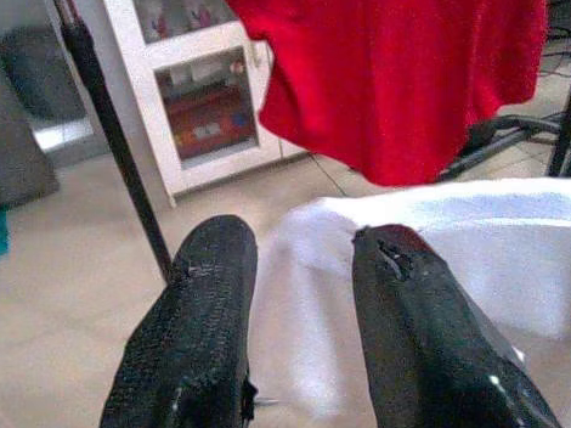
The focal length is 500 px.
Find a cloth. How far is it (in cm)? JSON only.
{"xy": [402, 26], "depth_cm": 64.9}
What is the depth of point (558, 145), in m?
0.84
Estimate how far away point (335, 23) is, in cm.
67.6
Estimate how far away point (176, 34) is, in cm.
112.8
